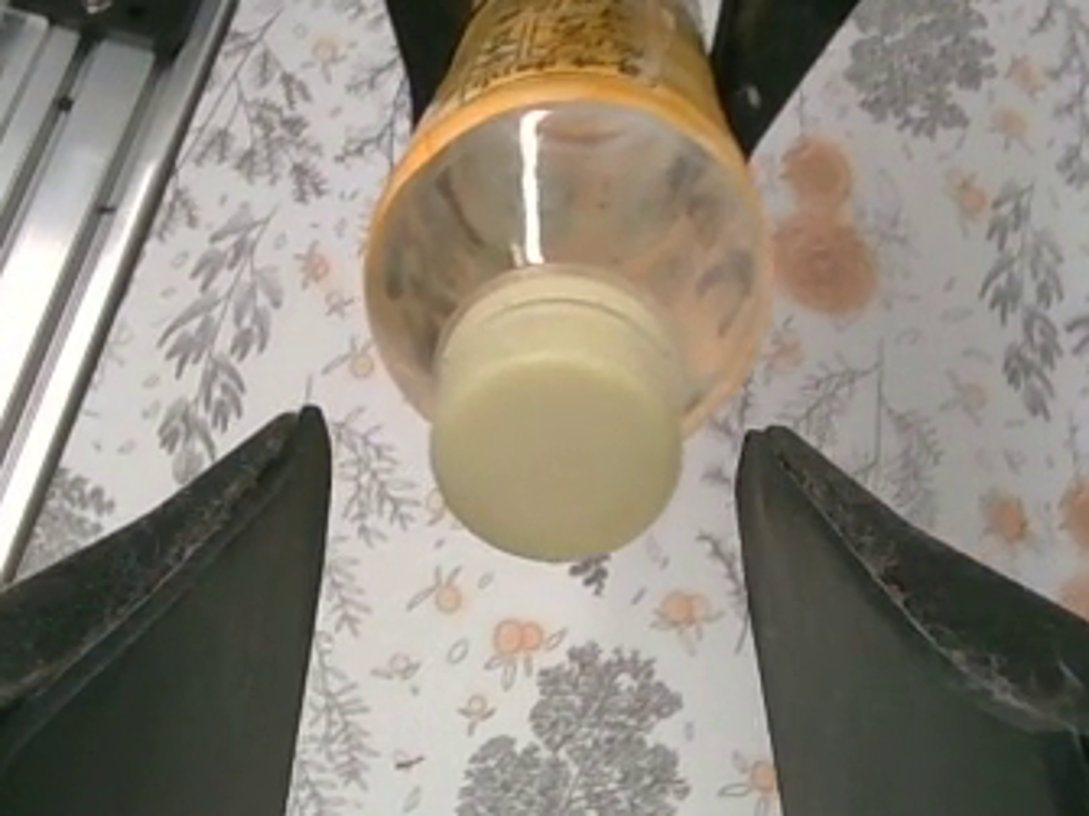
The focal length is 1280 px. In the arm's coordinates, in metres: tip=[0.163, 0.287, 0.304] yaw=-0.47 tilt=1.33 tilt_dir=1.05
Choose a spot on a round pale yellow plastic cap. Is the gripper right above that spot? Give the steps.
Round pale yellow plastic cap: at (557, 421)
Spot straight below the gripper: (531, 451)
Gap right in the picture ≈ 0.002 m
Gap up in the picture ≈ 0.002 m
Picture right, in the arm's axes = (cos(yaw), sin(yaw)) = (cos(-0.47), sin(-0.47)) = (0.892, -0.453)
Picture up, in the arm's axes = (-sin(yaw), cos(yaw)) = (0.453, 0.892)
Move = gap right * picture right + gap up * picture up = 0.002 * (0.892, -0.453) + 0.002 * (0.453, 0.892) = (0.003, 0.001) m
Target = tip + move = (0.163, 0.287) + (0.003, 0.001) = (0.166, 0.288) m
Length of the move = sqrt(0.003^2 + 0.001^2) = 0.003 m
Lined up (within 0.02 m)? 0.003 < 0.02, so yes
